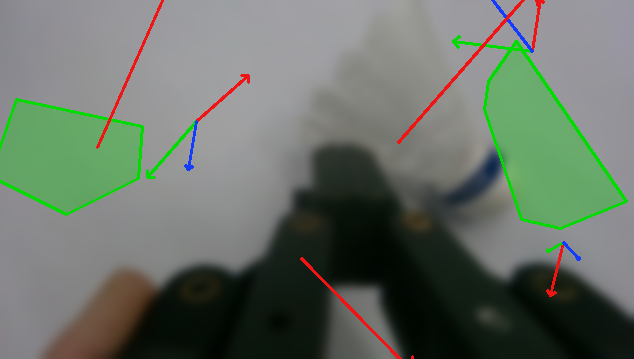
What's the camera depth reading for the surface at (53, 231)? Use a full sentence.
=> From where the picture was taken, the surface at (53, 231) is about 5 in away.
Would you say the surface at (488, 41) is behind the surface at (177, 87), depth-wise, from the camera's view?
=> Yes
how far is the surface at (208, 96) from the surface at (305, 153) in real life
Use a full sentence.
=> The segment joining the surface at (305, 153) and the surface at (208, 96) has a length of 2 in.
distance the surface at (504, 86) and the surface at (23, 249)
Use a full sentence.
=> As the crow flies, the surface at (504, 86) to the surface at (23, 249) is 8 in.
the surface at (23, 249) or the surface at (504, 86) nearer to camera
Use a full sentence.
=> Measured from the camera, the closer of the surface at (23, 249) and the surface at (504, 86) is the surface at (23, 249).
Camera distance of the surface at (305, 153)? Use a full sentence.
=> The z-distance from the camera to the surface at (305, 153) is 5 in.
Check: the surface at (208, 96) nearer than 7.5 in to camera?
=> Yes
